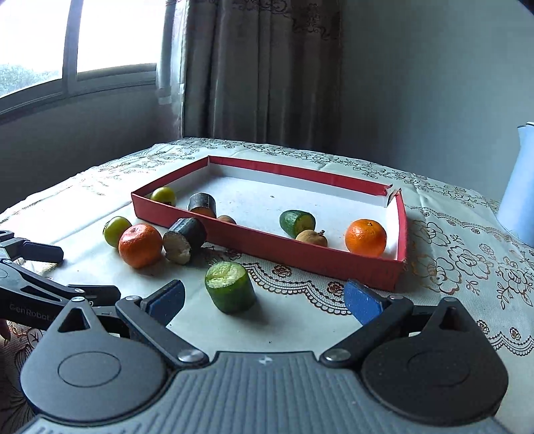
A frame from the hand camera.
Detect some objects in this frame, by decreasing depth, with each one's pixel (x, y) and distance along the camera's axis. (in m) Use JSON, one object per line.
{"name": "gray curtain", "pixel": [253, 71], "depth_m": 0.843}
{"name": "red and white box", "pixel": [255, 194], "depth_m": 0.370}
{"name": "small green fruit", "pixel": [165, 195], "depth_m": 0.293}
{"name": "dark sugarcane piece", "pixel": [202, 203], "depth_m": 0.264}
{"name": "green cucumber piece", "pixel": [293, 222], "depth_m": 0.260}
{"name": "small green fruit", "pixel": [113, 230], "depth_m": 0.231}
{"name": "orange fruit", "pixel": [366, 237], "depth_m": 0.228}
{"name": "dark sugarcane piece", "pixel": [186, 237], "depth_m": 0.222}
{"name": "orange fruit", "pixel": [140, 246], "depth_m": 0.207}
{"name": "green cucumber piece", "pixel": [229, 285], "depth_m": 0.169}

